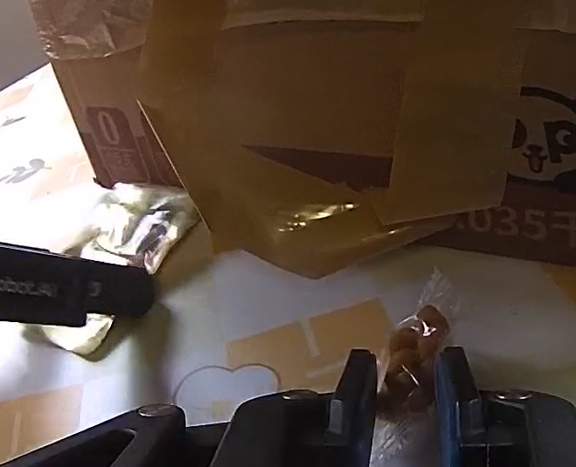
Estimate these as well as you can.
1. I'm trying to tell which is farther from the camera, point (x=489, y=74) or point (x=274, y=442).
point (x=489, y=74)
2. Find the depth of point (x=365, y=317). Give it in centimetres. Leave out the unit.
22.1
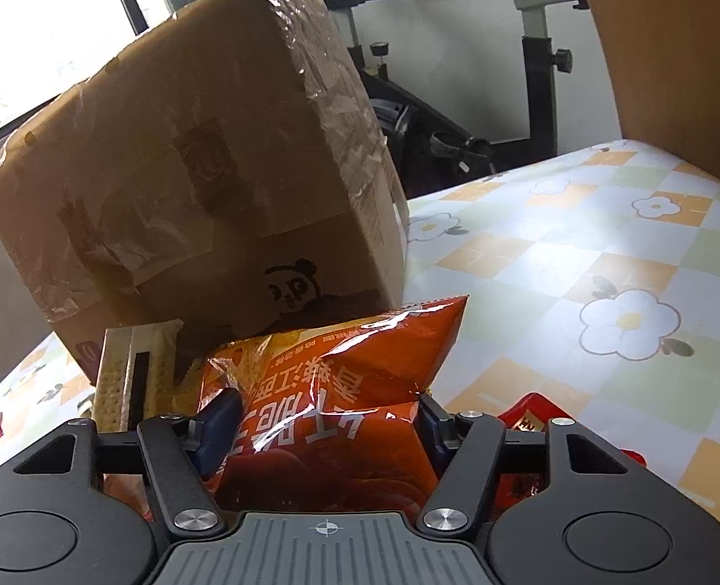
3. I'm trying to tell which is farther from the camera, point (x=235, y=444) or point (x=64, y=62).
point (x=64, y=62)
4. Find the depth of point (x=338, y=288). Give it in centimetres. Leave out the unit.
24.7
